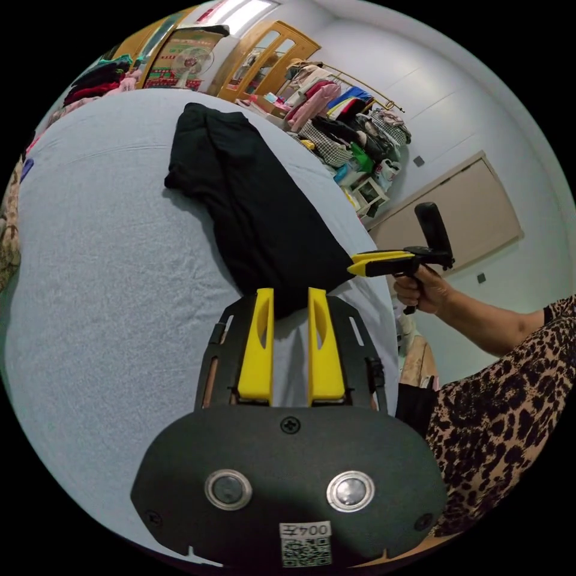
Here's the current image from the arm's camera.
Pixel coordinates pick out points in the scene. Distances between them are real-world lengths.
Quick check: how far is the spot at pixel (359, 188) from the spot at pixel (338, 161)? A string stretched from the spot at pixel (359, 188) to the spot at pixel (338, 161) would measure 50.4 centimeters.
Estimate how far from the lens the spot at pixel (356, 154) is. The camera depth at the spot at pixel (356, 154) is 116.4 centimeters.
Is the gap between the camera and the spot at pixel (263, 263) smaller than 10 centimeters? no
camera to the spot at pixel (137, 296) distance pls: Along the camera's viewing axis, the spot at pixel (137, 296) is 11.7 centimeters out.
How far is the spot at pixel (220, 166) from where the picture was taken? The spot at pixel (220, 166) is at a depth of 19.6 centimeters.
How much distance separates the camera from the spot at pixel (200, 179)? The estimated depth of the spot at pixel (200, 179) from the camera is 17.2 centimeters.
